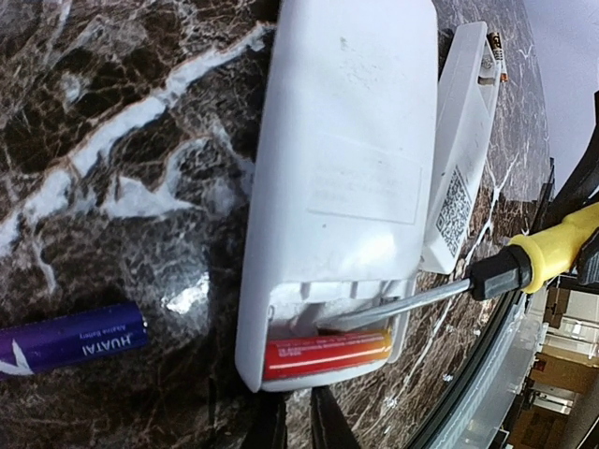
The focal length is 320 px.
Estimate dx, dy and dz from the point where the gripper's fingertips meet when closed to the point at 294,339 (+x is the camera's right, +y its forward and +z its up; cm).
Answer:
(-0.2, -1.2, 2.4)

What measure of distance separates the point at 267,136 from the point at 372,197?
0.031 m

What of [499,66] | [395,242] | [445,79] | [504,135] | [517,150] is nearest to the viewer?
[395,242]

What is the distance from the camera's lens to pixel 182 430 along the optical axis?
0.074 metres

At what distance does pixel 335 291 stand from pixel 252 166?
3.8 cm

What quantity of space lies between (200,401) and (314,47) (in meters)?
0.096

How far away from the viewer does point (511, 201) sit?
252 mm

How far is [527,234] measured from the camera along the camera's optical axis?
32.1 centimetres

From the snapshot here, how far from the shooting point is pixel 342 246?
7.7 cm

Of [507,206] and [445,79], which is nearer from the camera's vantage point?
[445,79]

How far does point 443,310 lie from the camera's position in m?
0.166

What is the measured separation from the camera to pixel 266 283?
69 mm

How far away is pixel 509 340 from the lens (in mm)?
320

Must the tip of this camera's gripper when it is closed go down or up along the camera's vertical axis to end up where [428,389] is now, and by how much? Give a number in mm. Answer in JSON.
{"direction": "down", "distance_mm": 51}

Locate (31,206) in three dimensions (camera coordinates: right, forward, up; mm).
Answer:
(-52, 49, 4)

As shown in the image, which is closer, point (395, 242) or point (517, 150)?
point (395, 242)

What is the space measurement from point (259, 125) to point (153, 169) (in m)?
0.030

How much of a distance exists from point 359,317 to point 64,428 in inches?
3.32

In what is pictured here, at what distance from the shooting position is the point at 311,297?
7.7 cm

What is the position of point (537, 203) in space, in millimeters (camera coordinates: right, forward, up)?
(354, 368, 32)

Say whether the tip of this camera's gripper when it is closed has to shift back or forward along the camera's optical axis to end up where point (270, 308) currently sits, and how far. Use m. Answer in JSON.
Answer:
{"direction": "back", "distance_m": 0.021}

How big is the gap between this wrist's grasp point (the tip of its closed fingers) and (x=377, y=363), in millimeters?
27

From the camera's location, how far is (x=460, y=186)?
0.115 meters

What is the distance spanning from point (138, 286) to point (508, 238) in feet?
0.996

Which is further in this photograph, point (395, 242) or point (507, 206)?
point (507, 206)

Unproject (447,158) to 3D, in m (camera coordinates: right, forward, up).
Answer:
(0.058, 0.107, 0.025)

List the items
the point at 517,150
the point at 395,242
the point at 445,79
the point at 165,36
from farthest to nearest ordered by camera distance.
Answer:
the point at 517,150 → the point at 445,79 → the point at 395,242 → the point at 165,36
